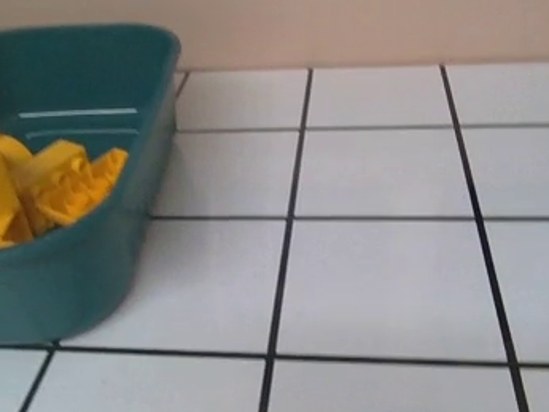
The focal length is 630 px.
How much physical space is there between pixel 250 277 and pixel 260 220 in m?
0.047

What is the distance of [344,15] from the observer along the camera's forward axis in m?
0.482

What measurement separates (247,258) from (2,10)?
327mm

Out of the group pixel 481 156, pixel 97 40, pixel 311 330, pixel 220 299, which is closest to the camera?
pixel 311 330

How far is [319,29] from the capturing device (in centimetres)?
48.9

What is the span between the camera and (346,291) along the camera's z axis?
0.296 metres

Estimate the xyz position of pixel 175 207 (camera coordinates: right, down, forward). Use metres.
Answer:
(-0.057, 0.001, 0.364)

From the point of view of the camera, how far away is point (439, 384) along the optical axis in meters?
0.248

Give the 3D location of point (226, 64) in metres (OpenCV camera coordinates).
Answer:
(-0.038, -0.112, 0.511)

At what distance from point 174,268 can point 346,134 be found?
0.526ft

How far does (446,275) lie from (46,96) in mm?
302

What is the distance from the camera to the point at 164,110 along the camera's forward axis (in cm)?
35.0

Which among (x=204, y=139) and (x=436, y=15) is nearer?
(x=204, y=139)

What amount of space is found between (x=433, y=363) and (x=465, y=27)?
30.5 cm

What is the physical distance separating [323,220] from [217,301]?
8.1 cm

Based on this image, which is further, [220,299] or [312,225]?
[312,225]

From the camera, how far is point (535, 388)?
0.801ft

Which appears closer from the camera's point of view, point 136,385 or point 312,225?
point 136,385

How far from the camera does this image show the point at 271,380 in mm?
255

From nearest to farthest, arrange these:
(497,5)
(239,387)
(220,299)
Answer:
(239,387)
(220,299)
(497,5)

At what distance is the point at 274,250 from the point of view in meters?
0.325

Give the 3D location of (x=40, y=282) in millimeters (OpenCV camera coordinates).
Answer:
(-95, 31, 249)

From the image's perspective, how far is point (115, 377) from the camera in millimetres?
262
